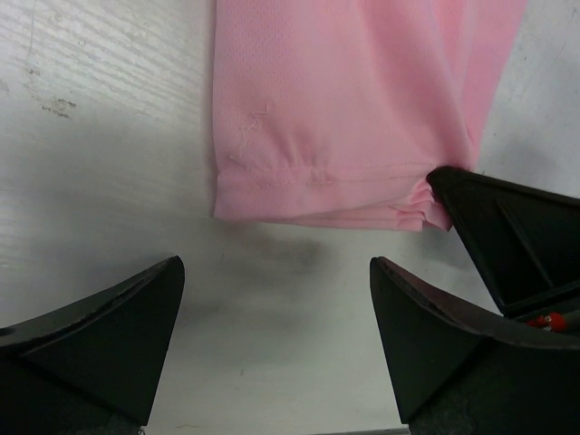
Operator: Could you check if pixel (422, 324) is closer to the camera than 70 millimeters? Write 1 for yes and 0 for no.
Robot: 0
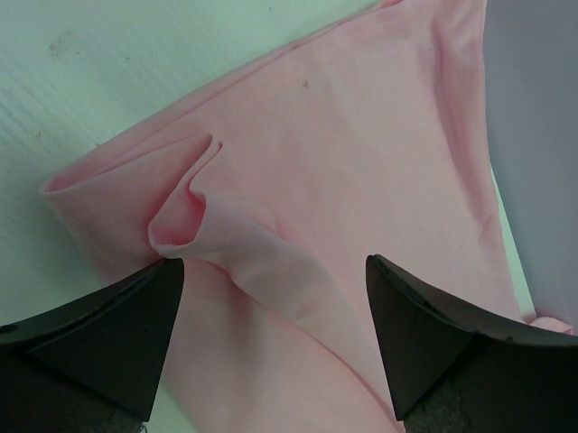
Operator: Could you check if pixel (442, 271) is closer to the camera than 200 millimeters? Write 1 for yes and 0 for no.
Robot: 0
